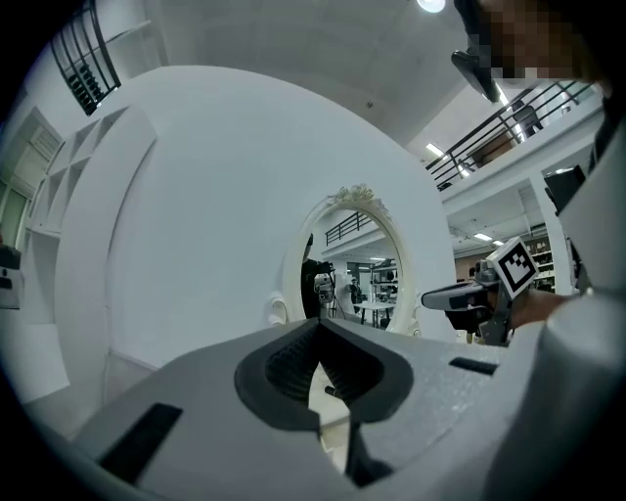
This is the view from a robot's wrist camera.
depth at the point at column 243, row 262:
18 inches
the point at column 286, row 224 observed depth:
20 inches
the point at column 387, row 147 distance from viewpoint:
33 inches
